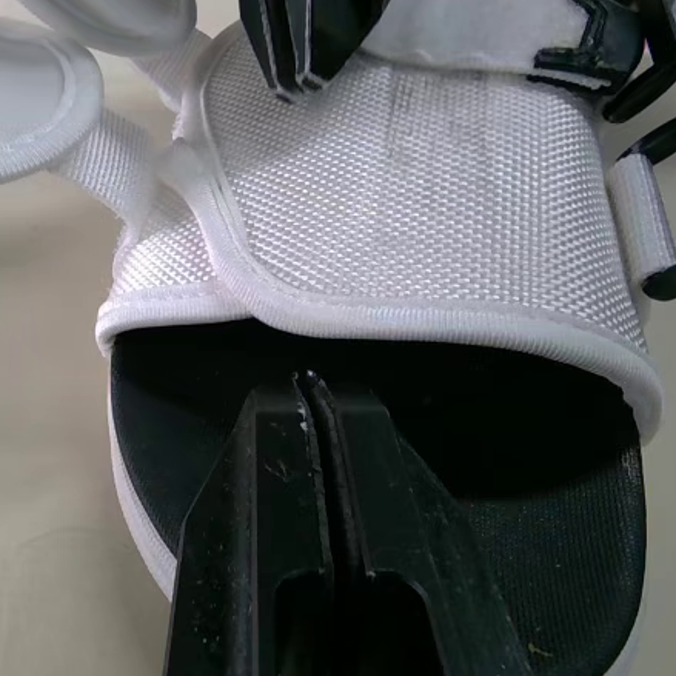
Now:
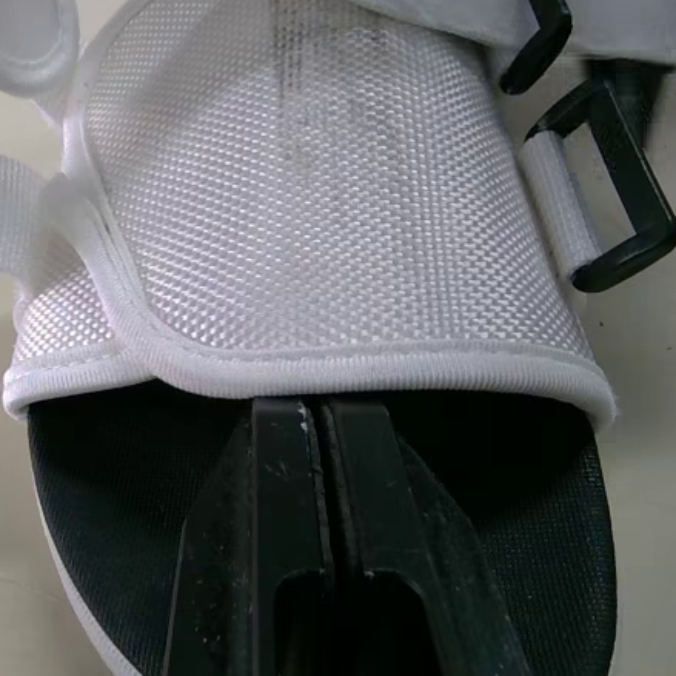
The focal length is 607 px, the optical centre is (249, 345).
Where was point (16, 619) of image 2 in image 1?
[90, 564]
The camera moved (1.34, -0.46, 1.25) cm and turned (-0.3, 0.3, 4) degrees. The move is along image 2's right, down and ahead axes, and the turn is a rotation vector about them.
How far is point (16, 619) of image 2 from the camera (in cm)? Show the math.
In image 1: (90, 564)
Lens distortion: small
Without the rotation = (90, 564) rotated by (0.3, -0.3, -4) degrees = (102, 571)
Parallax in x = 102 - 16 = 86 px
Pixels from centre = 102 - 249 = -147 px
Depth = (focal length * move right - pixels from centre * move ahead) / parallax = (607 * 1.34 - (-147) * 1.25) / 86 = (813.38 - (-183.75)) / 86 = 997.13 / 86 = 11.6 cm
